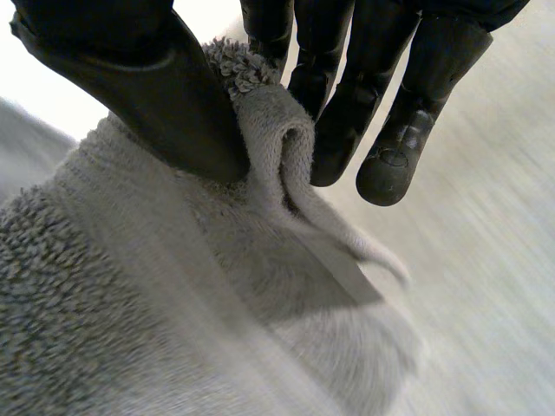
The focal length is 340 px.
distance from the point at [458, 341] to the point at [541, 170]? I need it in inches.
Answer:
approx. 10.7 in
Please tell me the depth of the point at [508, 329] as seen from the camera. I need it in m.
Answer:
approx. 0.460 m
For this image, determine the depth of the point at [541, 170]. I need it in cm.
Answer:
approx. 48.6 cm
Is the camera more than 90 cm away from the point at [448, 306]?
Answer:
no
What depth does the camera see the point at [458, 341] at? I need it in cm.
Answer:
approx. 48.4 cm
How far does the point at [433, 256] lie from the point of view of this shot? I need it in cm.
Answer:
approx. 52.7 cm
